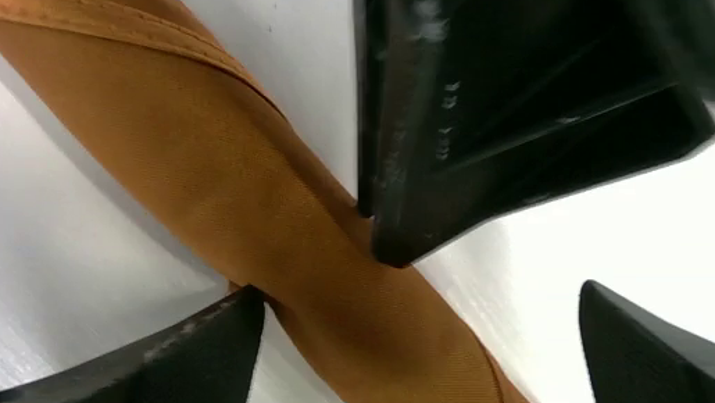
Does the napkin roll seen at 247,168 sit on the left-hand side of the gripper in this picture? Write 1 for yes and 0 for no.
1

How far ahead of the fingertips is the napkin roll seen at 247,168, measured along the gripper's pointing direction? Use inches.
Approx. 0.5 in.

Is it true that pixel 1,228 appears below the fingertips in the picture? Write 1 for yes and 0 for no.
0.

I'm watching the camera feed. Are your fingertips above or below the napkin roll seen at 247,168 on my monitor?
Below.

